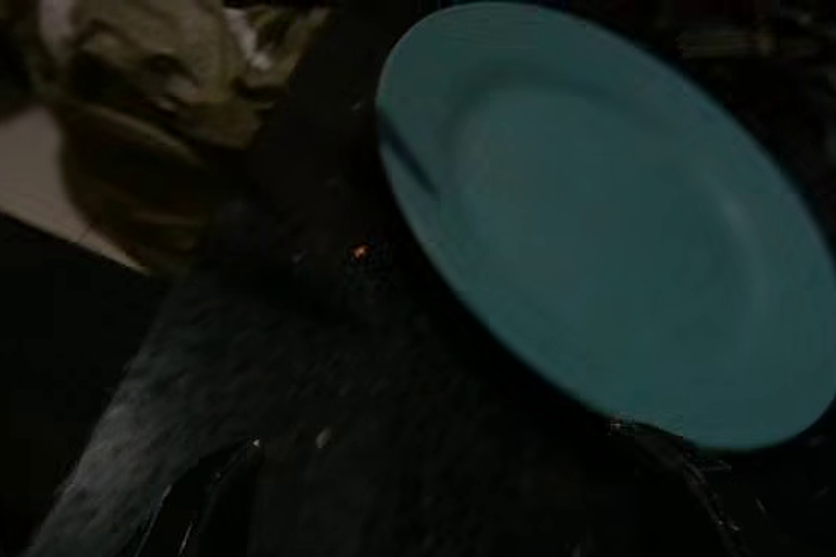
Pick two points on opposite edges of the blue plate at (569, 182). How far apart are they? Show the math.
True span: about 18.5 cm
Edges: (413, 27), (811, 424)
Span in the image = sqrt((811 - 413)^2 + (424 - 27)^2) = 562 px
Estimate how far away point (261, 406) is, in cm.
14.9
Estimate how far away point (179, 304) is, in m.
0.155
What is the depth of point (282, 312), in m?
0.163
